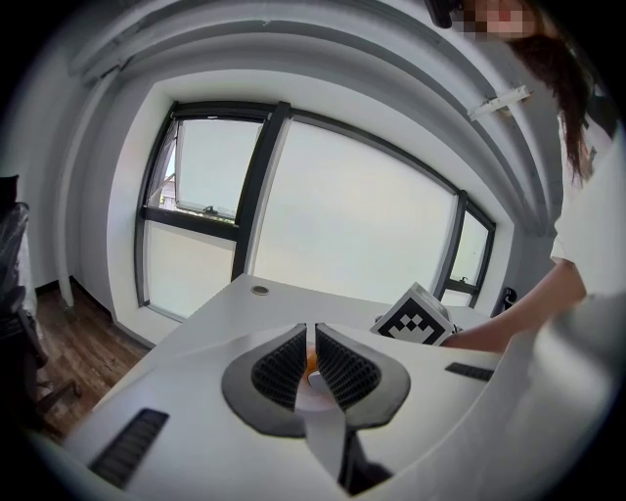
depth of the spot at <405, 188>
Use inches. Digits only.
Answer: 39
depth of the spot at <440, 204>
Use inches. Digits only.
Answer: 41
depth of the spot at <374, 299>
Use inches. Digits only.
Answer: 44
